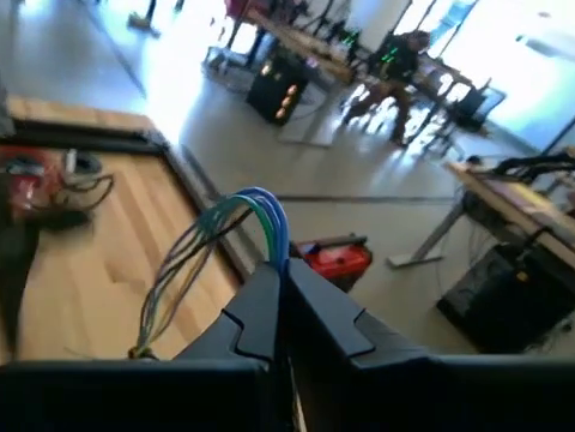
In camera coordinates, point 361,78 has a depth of 2.74 meters.
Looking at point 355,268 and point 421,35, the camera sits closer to point 355,268.
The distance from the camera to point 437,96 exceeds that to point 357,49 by 0.63 meters.
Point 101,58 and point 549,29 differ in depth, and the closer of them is point 101,58.
